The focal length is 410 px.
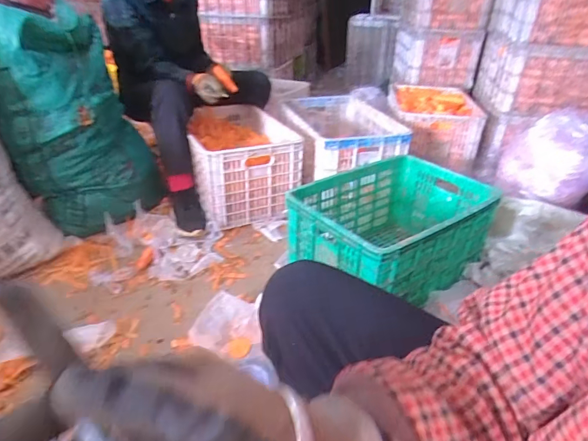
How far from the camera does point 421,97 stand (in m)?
1.853

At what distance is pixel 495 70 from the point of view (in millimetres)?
1705

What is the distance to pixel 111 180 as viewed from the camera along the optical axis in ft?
4.130

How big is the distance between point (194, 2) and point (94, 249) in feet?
4.239

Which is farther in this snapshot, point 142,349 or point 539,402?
point 142,349

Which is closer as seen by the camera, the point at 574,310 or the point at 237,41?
the point at 574,310

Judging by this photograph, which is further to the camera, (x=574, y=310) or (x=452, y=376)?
(x=452, y=376)

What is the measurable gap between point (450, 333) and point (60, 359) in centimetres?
26.2

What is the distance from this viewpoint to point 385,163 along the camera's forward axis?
1.249 metres

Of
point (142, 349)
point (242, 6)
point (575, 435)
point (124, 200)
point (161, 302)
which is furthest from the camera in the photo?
point (242, 6)

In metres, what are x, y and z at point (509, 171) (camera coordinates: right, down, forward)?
(0.685, -0.157, 1.283)

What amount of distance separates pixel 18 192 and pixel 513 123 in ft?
5.831

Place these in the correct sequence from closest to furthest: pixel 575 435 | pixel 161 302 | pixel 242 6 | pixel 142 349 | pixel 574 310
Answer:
pixel 575 435
pixel 574 310
pixel 142 349
pixel 161 302
pixel 242 6

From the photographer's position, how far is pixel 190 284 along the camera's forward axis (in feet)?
3.726

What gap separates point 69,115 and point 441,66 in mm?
1644

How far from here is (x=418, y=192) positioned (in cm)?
131.5

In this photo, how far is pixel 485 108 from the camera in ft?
5.342

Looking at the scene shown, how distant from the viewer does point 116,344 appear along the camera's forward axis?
93.5cm

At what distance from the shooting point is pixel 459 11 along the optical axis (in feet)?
6.050

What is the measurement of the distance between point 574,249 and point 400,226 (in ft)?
3.634

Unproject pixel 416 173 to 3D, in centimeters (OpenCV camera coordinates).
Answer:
(38.7, -14.7, 127.3)

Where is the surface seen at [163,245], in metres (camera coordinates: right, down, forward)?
(-0.407, 0.077, 1.275)

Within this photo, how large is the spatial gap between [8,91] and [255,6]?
162.5cm
